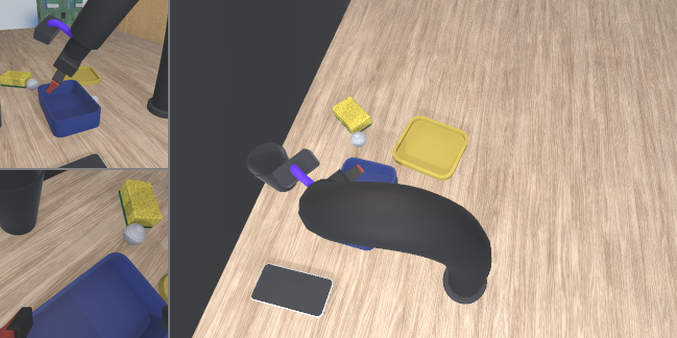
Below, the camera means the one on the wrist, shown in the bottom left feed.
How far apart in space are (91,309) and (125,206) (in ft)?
0.684

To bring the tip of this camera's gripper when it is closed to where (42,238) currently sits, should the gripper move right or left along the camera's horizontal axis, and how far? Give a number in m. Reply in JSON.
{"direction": "left", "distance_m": 0.078}

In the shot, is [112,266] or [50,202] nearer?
[112,266]

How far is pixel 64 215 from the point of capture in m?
0.278

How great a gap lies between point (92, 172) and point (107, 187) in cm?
5.0

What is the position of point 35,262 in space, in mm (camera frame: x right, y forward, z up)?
(-75, 232, -14)

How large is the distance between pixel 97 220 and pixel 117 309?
163mm

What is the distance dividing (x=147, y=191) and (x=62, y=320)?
0.944ft

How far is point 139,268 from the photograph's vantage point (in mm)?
275

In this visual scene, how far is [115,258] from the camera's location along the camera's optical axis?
226mm

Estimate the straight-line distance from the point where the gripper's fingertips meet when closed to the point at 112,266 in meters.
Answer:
0.150

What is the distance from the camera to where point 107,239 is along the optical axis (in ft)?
0.925

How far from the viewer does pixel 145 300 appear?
233 mm

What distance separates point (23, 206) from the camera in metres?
0.173

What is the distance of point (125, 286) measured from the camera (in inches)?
9.89

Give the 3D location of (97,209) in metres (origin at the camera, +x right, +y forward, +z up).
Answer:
(0.027, 0.303, 0.090)

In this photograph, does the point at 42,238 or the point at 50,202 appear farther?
the point at 50,202

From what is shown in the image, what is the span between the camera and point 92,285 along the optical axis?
9.37 inches

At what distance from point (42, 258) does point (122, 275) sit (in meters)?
0.131

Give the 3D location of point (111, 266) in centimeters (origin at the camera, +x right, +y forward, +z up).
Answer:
(4.6, 25.5, -2.0)

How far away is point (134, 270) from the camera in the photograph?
216mm

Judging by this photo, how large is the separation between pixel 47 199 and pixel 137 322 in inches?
10.31

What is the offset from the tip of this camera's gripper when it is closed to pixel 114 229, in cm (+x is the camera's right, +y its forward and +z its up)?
(4.9, 18.4, 9.3)
